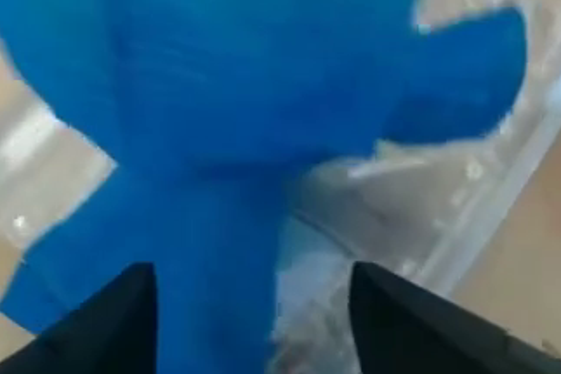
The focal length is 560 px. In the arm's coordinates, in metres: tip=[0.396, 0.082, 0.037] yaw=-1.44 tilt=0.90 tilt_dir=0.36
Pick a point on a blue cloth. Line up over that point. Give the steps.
Blue cloth: pixel (211, 319)
Where the gripper would land: (291, 344)
Error right in the picture ~ -0.020 m
Error up in the picture ~ 0.007 m
Picture right, in the arm's axes = (cos(yaw), sin(yaw)) = (cos(-1.44), sin(-1.44)) = (0.130, -0.991)
Picture up, in the arm's axes = (-sin(yaw), cos(yaw)) = (0.991, 0.130)
Move = error right * picture right + error up * picture up = -0.020 * (0.130, -0.991) + 0.007 * (0.991, 0.130) = (0.004, 0.021) m
Target = tip + move = (0.396, 0.082) + (0.004, 0.021) = (0.400, 0.103) m
Length of the move = sqrt(0.004**2 + 0.021**2) = 0.021 m
Lined up before moving (within 0.02 m)? 0.021 >= 0.02, so no
